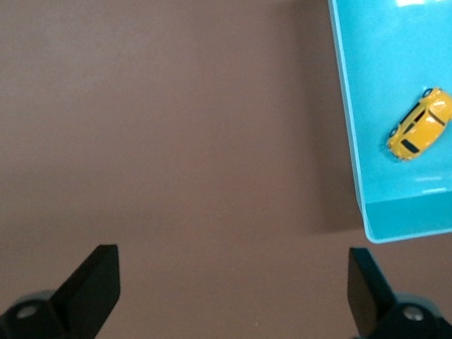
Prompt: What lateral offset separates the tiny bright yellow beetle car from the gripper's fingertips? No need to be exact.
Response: Something like 24 cm right.

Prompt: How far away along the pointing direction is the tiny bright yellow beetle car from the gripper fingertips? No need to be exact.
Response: The tiny bright yellow beetle car is 35 cm ahead.

